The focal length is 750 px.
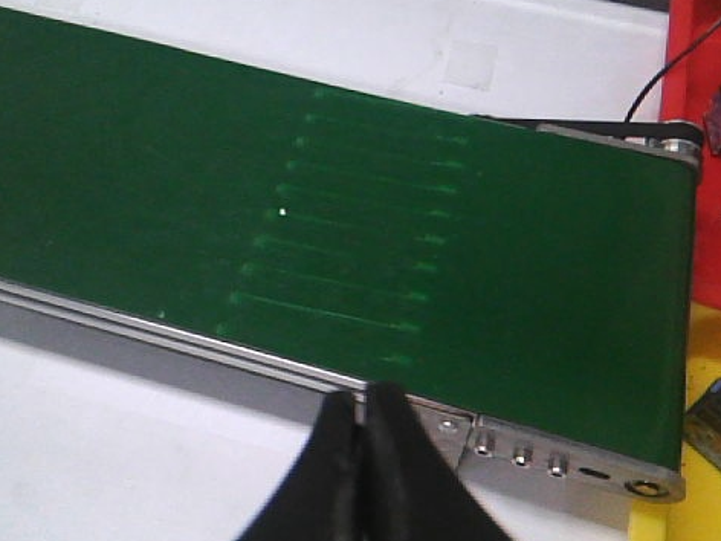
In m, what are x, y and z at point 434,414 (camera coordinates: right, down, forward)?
(0.029, 0.056, 0.294)

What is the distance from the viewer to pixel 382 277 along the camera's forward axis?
1.054 feet

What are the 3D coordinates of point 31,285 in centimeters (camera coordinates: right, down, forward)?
(-13.7, 0.6, 31.5)

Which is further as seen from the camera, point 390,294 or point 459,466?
point 459,466

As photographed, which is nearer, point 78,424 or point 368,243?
point 368,243

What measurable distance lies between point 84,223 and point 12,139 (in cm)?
6.4

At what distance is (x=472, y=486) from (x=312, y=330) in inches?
4.29

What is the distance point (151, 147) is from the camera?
35.4 cm

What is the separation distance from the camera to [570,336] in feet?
1.014

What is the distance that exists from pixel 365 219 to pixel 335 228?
1.5cm

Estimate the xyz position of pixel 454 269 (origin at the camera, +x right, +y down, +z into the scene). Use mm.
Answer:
(40, 0, 324)

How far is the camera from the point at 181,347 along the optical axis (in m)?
0.314

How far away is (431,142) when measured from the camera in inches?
14.13

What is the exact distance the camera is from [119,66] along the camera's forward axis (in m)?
0.380

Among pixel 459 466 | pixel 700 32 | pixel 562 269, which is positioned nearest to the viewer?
pixel 562 269

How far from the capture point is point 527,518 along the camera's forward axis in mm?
340

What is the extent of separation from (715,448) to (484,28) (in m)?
0.297

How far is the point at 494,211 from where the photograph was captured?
0.340 meters

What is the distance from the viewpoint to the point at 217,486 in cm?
34.6

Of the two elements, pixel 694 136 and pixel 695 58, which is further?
pixel 695 58

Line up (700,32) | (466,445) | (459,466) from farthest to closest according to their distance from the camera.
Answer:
(700,32) → (459,466) → (466,445)

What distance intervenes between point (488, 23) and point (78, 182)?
0.294 meters

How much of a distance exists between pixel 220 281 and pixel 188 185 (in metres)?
0.054
